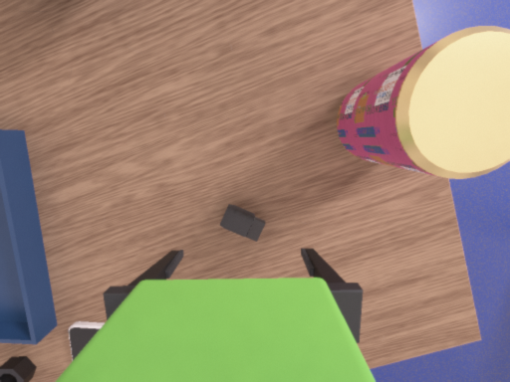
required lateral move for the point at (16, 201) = Left.
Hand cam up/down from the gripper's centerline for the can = Up.
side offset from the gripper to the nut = Left: 11 inches.
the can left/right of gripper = Right.
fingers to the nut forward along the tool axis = 4 inches.
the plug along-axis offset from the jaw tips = 3 inches.
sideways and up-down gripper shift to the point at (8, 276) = Left: 10 inches / down: 3 inches.
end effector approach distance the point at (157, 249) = 4 inches.
